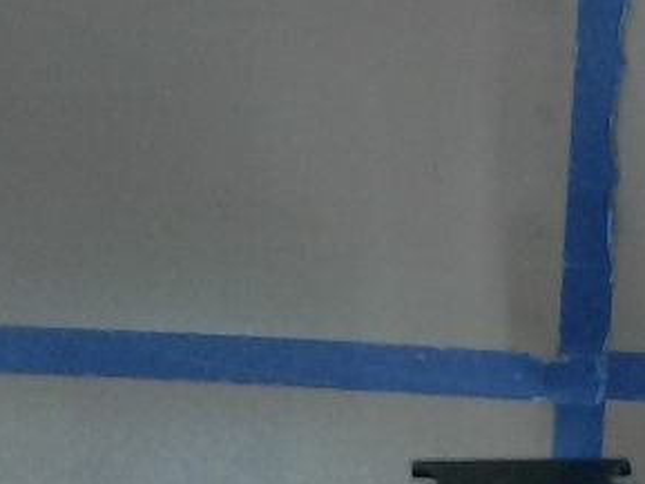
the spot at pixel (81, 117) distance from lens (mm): 208
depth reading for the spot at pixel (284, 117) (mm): 201
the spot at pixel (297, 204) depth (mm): 203
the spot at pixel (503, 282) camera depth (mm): 199
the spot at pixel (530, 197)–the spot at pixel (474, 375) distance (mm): 37
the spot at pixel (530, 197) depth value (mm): 195
